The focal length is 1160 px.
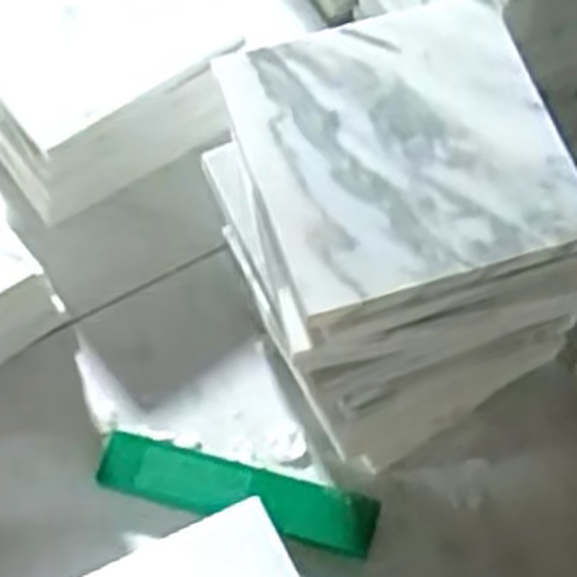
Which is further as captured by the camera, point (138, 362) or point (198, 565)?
point (138, 362)

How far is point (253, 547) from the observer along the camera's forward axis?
15.84 inches

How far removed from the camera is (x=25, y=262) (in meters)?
0.455

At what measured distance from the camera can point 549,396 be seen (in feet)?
1.606

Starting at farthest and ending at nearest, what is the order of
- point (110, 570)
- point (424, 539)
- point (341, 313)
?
point (424, 539) > point (110, 570) > point (341, 313)

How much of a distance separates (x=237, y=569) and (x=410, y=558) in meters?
0.089

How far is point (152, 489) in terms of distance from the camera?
0.466 metres

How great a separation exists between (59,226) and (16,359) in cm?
6.9

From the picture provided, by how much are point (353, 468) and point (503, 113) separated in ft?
0.528

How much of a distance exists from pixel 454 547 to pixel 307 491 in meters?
0.064

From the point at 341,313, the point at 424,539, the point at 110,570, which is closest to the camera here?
the point at 341,313

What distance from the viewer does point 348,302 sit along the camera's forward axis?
360 millimetres

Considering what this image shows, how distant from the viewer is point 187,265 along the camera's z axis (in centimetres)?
52.3

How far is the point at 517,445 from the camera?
480 mm

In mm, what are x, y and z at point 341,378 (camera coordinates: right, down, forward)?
(18, 31, 397)

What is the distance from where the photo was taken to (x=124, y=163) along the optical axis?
0.521 metres

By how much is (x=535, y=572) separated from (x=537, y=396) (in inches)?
2.97

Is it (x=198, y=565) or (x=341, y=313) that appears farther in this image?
(x=198, y=565)

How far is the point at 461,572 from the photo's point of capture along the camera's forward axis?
18.07 inches

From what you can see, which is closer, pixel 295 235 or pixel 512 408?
pixel 295 235

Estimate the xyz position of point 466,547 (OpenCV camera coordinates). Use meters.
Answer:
(0.073, 0.105, 0.463)

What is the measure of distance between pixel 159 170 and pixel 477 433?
189 mm

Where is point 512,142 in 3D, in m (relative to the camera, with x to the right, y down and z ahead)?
(0.073, -0.048, 0.385)
